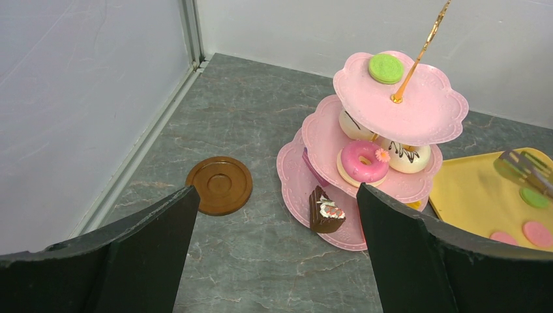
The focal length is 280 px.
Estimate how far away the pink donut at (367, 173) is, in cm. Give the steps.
Real size ≈ 6.2 cm
Edges: (353, 140), (374, 182)
Size in the image = √((374 − 353)² + (182 − 140)²) = 47 px
Depth = focal length × real size / size in the image = 280 × 6.2 / 47 = 36.9 cm
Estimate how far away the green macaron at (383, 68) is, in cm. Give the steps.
Real size ≈ 4.5 cm
Edges: (368, 68), (403, 68)
Size in the image = 403 − 368 = 35 px
Depth = focal length × real size / size in the image = 280 × 4.5 / 35 = 36.0 cm
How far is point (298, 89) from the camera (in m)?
0.644
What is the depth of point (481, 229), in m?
0.470
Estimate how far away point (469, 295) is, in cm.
6.4
